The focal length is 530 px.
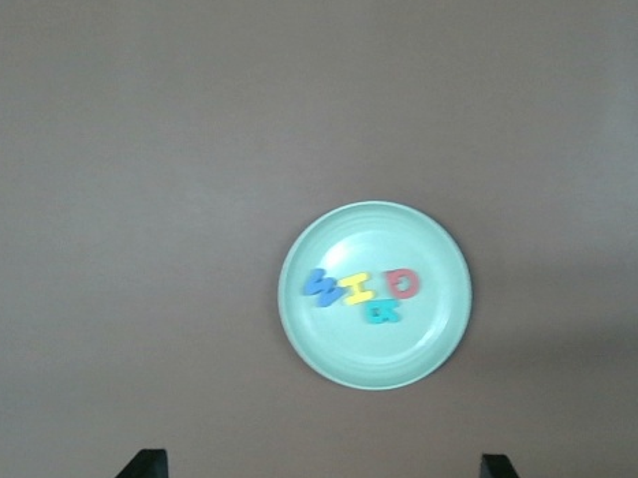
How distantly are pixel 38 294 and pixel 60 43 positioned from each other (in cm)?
28.2

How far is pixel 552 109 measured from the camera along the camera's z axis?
554 millimetres

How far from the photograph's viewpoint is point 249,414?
59.2 cm

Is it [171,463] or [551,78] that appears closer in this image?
[551,78]

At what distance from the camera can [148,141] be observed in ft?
1.998

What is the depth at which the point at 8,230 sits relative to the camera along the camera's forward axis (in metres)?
0.628

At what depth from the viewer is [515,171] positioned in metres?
0.558

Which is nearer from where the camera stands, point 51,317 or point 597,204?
point 597,204

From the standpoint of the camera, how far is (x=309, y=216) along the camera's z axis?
586mm

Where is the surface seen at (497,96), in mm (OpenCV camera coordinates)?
(190, -151, 561)

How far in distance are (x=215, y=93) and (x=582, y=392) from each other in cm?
51.8

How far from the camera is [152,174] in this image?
608 millimetres

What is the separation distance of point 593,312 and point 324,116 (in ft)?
1.180

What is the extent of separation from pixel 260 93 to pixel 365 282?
0.234m

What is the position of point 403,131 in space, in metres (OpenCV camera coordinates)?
(0.092, -0.114, 0.574)

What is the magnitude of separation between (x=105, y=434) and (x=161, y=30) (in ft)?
1.508

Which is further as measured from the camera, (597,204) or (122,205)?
(122,205)

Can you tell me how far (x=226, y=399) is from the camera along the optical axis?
0.596 m

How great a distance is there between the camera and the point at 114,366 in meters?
0.612

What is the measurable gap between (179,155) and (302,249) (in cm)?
17.4

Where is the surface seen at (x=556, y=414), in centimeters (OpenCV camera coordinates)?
(26.1, 19.2, 55.0)
